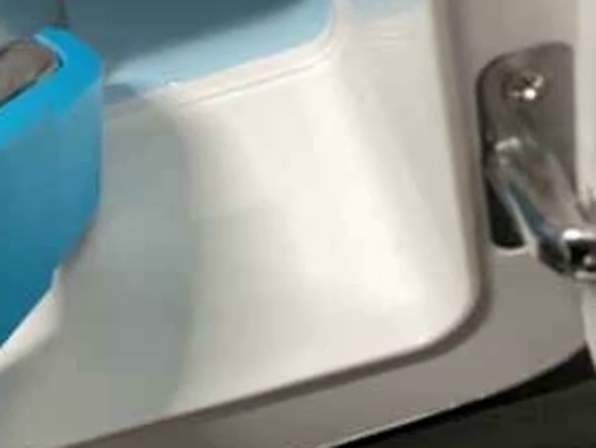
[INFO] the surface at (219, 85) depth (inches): 8
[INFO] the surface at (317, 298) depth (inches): 6
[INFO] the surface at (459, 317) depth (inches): 6
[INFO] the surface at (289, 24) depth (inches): 8
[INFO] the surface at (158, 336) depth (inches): 6
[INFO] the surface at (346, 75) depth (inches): 8
